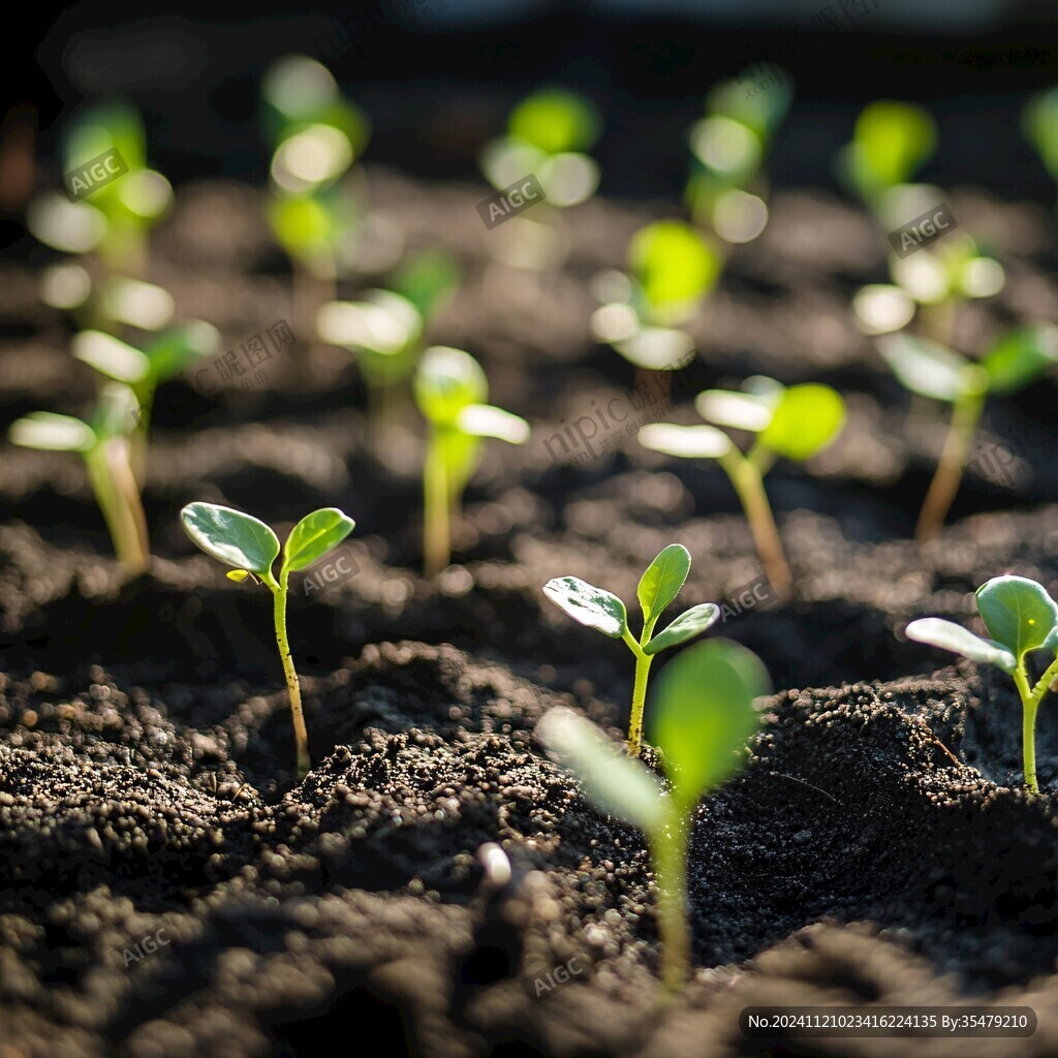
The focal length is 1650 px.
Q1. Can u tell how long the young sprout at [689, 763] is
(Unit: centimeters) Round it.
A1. I'd put the young sprout at [689, 763] at 5 centimeters.

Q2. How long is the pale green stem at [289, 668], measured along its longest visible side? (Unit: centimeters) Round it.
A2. Looks like 3 centimeters.

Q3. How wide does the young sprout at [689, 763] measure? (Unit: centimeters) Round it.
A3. Just about 3 centimeters.

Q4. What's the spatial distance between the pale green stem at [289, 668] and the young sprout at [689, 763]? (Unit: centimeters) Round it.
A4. Best guess: 8 centimeters.

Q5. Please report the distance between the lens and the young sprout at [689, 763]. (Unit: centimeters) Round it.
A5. 24 centimeters.

